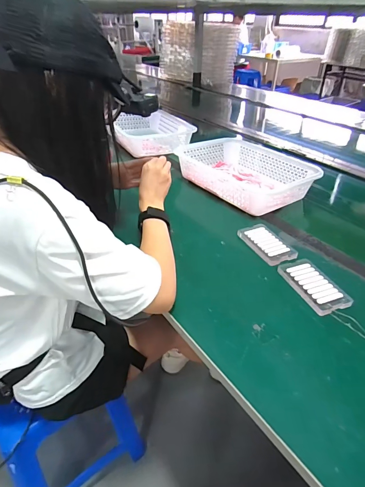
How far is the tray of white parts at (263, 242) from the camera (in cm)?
66.9
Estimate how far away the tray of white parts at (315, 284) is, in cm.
56.6
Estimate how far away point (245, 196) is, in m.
0.870
